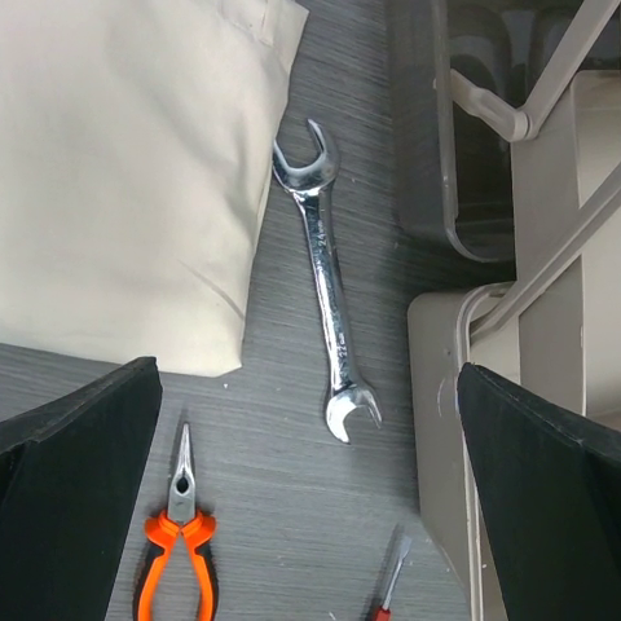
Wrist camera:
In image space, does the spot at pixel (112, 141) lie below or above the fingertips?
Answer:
above
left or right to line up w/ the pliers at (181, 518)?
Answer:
left
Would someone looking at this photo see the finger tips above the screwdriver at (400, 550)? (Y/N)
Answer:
Y
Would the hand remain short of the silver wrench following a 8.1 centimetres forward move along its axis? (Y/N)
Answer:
Y
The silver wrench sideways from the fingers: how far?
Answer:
left 0.4 centimetres
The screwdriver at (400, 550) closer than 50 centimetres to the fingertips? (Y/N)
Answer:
Y
